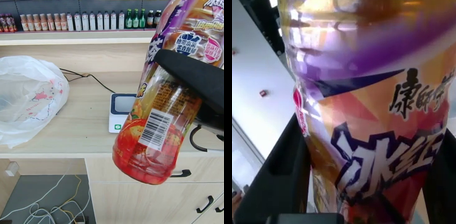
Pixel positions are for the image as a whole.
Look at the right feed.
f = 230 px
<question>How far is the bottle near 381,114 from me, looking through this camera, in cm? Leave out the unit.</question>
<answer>7.1</answer>
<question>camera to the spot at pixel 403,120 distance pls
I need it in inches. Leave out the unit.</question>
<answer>2.9</answer>
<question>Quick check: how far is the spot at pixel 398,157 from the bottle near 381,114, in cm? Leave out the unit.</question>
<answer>1.9</answer>
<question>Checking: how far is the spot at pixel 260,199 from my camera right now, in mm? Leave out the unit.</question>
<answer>71</answer>
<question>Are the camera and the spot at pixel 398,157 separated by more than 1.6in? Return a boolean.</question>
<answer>true</answer>
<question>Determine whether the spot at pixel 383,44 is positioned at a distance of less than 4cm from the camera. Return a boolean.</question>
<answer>false</answer>
